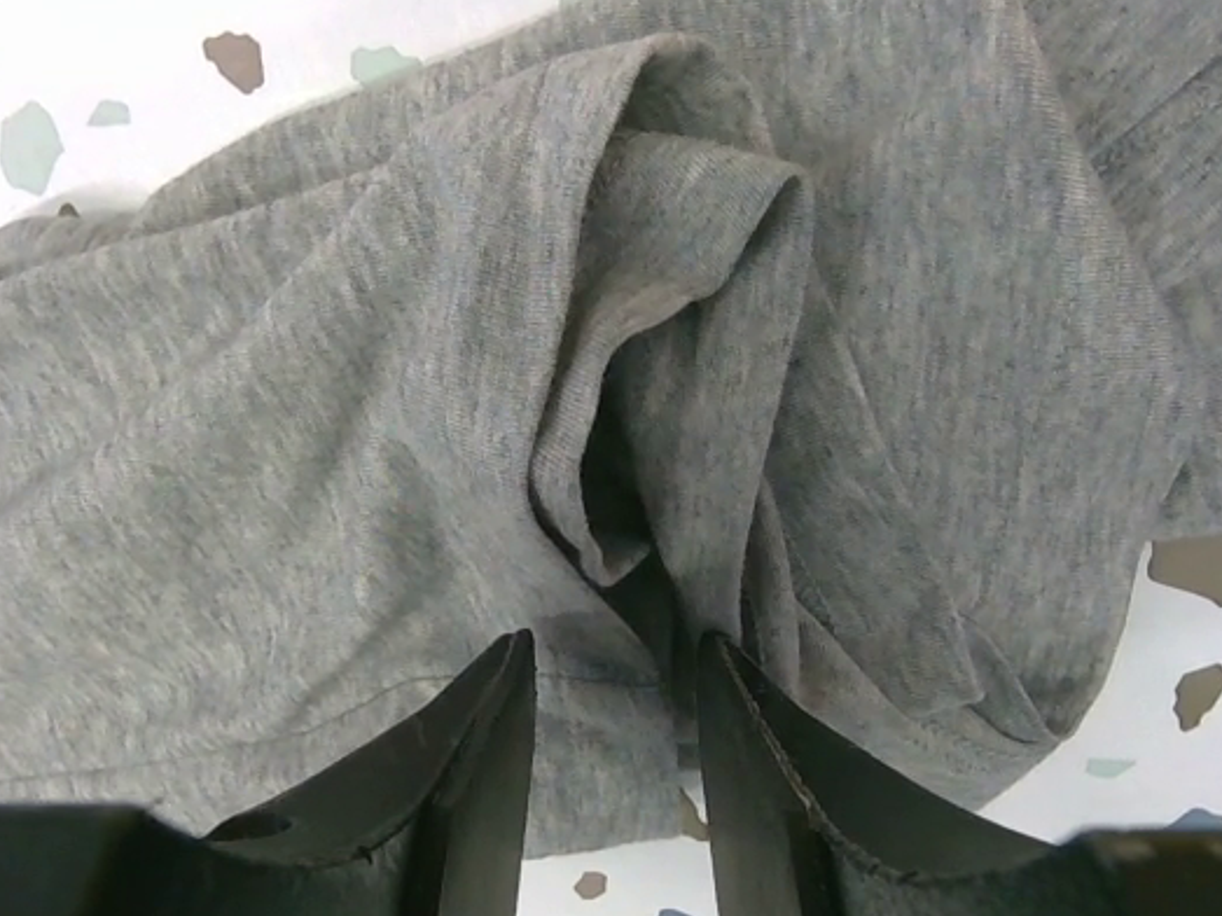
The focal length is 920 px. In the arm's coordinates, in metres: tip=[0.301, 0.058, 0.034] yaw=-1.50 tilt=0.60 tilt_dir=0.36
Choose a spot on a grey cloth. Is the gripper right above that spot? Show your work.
Grey cloth: at (814, 316)
Spot straight below the gripper: (615, 651)
Offset right in the image ≈ 0.029 m
Offset up in the image ≈ 0.054 m
Image right, in the arm's axes = (cos(yaw), sin(yaw)) = (cos(-1.50), sin(-1.50)) = (0.071, -0.997)
Image up, in the arm's axes = (-sin(yaw), cos(yaw)) = (0.997, 0.071)
Move = offset right · image right + offset up · image up = 0.029 · (0.071, -0.997) + 0.054 · (0.997, 0.071) = (0.056, -0.025) m
Goal = tip + move = (0.301, 0.058) + (0.056, -0.025) = (0.357, 0.033) m
Length of the move = √(0.056² + (-0.025)²) = 0.061 m
Lined up (within 0.02 m)? 0.061 ≥ 0.02, so no
